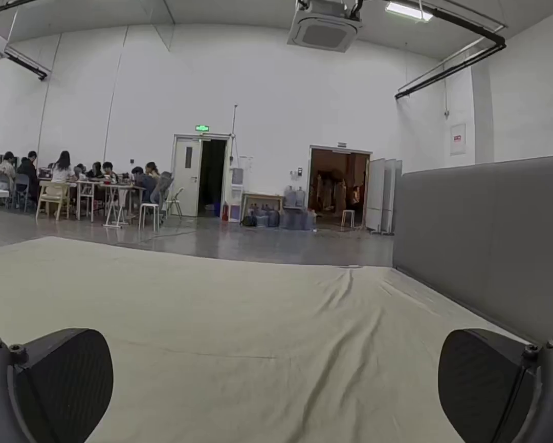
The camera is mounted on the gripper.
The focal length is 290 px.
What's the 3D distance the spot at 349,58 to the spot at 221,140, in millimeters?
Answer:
4221 millimeters.
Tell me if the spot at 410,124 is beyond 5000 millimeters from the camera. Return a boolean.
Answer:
True
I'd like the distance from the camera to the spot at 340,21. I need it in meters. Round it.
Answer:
3.37 meters.
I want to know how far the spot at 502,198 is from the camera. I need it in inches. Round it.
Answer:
28 inches.
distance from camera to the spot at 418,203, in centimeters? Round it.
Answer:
124 centimeters.
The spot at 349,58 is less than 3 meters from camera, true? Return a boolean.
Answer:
False
